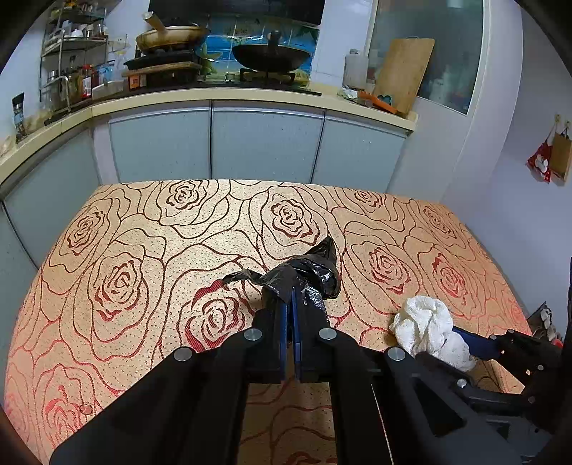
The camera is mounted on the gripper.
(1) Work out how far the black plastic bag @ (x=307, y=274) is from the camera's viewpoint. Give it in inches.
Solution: Approximately 5.0in
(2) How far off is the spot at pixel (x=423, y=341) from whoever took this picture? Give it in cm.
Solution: Approximately 12.0cm
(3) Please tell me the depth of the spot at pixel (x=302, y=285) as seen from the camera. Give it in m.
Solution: Approximately 0.115m
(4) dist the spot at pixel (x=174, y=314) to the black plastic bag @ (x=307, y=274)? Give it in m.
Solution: Approximately 0.105m
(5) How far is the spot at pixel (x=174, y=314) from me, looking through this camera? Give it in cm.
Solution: Approximately 14.4cm
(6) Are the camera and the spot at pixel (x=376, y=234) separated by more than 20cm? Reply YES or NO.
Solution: YES
